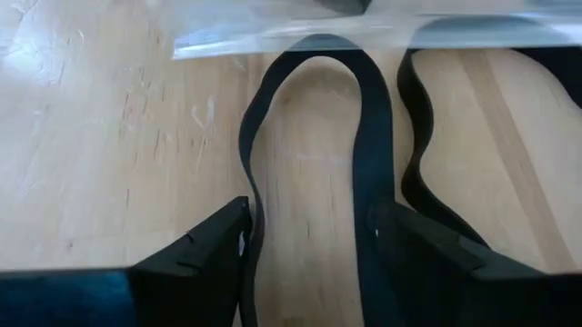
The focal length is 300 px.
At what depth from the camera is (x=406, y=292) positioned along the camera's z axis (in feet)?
0.277

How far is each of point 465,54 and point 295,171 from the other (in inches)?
3.80

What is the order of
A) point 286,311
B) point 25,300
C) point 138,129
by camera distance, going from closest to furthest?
point 25,300 → point 286,311 → point 138,129

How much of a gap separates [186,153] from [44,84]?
7.3 cm

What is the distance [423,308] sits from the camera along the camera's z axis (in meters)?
0.076

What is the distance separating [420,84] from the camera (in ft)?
0.394

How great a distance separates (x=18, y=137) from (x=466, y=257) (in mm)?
157

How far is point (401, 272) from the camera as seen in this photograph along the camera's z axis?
0.087m

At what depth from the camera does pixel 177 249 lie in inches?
2.59

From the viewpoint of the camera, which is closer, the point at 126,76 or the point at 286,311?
the point at 286,311

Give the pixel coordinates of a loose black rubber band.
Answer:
[373,136]

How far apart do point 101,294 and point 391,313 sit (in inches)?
3.32

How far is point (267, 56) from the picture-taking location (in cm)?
13.2

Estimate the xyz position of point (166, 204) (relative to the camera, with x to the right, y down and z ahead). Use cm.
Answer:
(-4.4, 1.5, 10.4)

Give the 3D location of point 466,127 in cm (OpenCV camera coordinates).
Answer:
(7.0, -1.4, 11.7)

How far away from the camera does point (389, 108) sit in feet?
0.394

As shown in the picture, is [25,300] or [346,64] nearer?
[25,300]

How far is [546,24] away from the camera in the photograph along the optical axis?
0.138m
